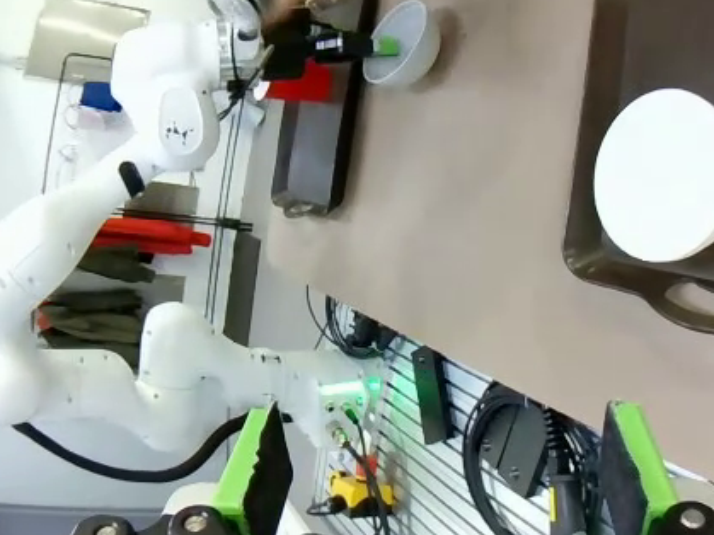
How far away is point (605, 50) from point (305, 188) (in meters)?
0.68

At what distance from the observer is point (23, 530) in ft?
12.94

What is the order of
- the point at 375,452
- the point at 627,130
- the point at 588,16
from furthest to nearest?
the point at 375,452 > the point at 588,16 > the point at 627,130

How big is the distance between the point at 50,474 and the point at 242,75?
4489 mm

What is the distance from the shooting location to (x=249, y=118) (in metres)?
4.50

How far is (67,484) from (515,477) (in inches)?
175.43

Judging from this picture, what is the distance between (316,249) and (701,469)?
28.32 inches

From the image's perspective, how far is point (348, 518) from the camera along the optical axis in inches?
41.65

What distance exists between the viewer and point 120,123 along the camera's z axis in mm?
4341

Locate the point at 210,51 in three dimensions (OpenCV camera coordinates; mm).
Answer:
(-169, -239, 656)

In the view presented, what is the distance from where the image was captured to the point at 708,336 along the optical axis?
1.243 ft

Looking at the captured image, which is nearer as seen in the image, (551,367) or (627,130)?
(627,130)

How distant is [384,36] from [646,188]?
47.9 centimetres

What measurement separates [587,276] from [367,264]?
0.42 metres

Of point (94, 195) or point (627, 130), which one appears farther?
point (94, 195)

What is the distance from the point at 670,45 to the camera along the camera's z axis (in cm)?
41.3

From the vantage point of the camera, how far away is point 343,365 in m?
1.10

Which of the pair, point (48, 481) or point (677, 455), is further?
point (48, 481)

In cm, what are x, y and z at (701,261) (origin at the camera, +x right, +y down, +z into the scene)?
(24.0, -0.3, 38.7)

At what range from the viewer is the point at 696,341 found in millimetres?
387

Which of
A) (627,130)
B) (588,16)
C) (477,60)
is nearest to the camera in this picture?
(627,130)

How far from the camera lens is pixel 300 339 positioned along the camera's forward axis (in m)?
3.62

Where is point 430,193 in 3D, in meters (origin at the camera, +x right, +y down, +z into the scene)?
(0.084, -0.086, 0.712)
